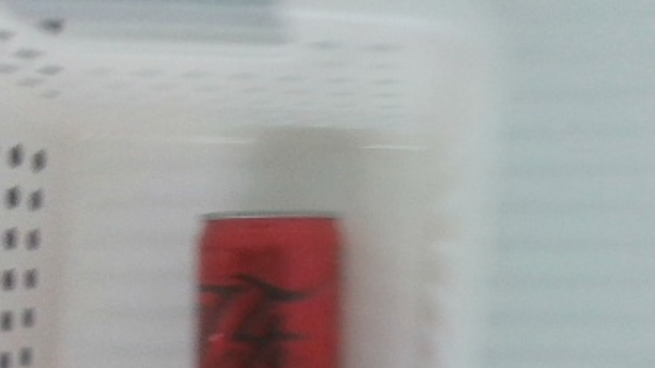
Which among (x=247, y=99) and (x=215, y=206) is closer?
(x=247, y=99)

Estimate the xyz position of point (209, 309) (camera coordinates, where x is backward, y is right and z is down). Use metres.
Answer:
(-0.277, -0.040, 0.043)

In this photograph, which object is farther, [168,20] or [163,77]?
[163,77]

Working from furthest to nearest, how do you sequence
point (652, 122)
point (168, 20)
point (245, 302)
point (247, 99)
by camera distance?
1. point (652, 122)
2. point (247, 99)
3. point (245, 302)
4. point (168, 20)

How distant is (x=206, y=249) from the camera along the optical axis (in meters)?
0.280

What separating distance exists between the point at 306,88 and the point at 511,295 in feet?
0.423

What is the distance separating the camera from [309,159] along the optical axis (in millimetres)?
346

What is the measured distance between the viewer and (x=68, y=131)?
1.159ft

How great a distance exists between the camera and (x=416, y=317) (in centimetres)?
33.6

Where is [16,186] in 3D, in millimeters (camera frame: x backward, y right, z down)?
(-326, -118, 2)

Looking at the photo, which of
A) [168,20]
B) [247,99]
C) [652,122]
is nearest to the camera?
[168,20]

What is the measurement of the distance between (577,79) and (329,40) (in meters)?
0.157

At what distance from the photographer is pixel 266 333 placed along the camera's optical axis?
0.272 metres

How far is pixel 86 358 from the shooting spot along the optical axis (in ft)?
1.150

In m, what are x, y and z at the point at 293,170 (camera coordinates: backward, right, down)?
(-0.346, -0.014, -0.006)

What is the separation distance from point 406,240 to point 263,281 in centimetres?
8.4

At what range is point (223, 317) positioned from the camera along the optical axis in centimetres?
27.5

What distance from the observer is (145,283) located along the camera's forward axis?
13.80 inches

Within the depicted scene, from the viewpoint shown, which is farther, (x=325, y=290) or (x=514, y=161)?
(x=514, y=161)

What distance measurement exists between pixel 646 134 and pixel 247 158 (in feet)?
0.559

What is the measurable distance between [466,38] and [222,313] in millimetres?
128

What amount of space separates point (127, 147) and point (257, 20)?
155mm

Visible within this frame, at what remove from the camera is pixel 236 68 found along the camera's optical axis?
26.6 cm
